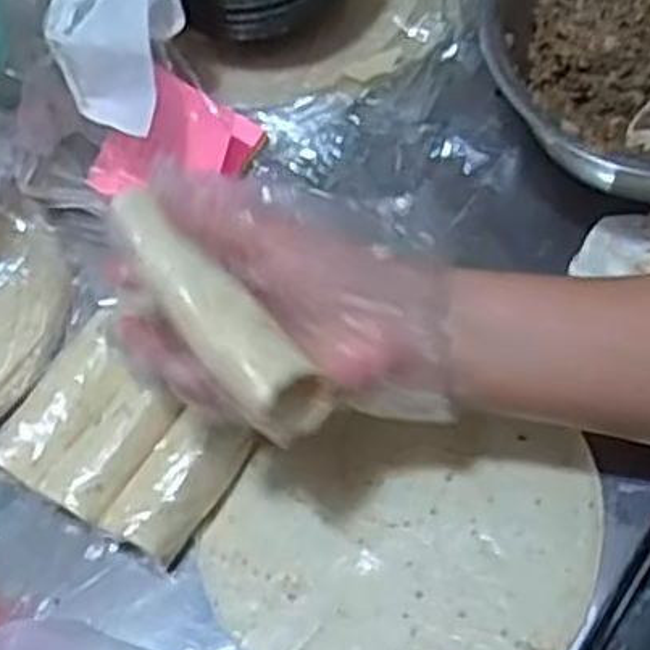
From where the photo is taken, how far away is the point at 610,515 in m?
0.476

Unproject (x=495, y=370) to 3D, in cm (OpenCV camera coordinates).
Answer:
(7.2, 1.9, 42.0)

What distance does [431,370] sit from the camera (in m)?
0.409

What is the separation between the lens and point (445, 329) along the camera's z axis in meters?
0.422

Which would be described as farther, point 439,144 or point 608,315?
point 439,144

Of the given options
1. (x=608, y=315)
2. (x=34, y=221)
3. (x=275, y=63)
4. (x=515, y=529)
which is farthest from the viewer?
(x=275, y=63)

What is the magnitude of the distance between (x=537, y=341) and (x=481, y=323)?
2.5 centimetres

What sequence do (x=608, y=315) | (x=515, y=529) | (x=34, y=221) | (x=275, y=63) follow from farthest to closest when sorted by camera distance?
(x=275, y=63)
(x=34, y=221)
(x=515, y=529)
(x=608, y=315)

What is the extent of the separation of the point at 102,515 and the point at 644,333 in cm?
26.1

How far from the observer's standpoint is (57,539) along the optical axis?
50.5cm

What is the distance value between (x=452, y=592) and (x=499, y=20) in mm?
287

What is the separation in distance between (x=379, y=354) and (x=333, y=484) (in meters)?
0.124

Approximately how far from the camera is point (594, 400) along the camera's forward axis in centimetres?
42.3

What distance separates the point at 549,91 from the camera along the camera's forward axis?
58.4cm

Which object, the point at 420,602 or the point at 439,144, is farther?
the point at 439,144

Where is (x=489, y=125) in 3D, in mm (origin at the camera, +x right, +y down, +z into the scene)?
(95, -113, 590)

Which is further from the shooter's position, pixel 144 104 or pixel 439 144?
pixel 439 144

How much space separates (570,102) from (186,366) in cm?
30.0

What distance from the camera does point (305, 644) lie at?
0.465 metres

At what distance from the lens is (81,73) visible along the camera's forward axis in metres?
0.529

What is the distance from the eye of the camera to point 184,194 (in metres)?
0.436

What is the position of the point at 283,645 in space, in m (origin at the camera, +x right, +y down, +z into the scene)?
(-0.020, 0.151, 0.467)

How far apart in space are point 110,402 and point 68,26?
0.197 m
